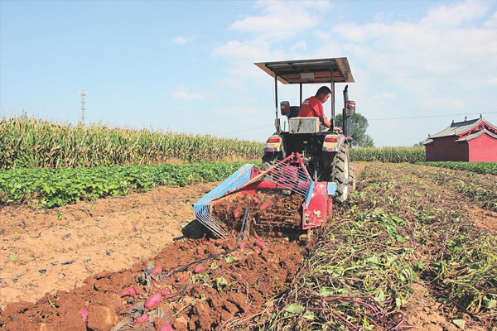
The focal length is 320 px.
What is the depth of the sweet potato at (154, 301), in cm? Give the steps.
Endpoints: (144, 307), (161, 293)
Actual size ≈ 18.0 cm
Size in pixels = √((161 − 144)² + (307 − 293)²) = 22 px
Distance = focal length × actual size ÷ size in pixels = 320 × 18.0 ÷ 22 = 261.8 cm
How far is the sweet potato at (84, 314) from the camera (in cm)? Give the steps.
Endpoints: (86, 305), (85, 321)
Actual size ≈ 12.9 cm
Size in pixels = √((86 − 85)² + (321 − 305)²) = 16 px
Distance = focal length × actual size ÷ size in pixels = 320 × 12.9 ÷ 16 = 258.0 cm
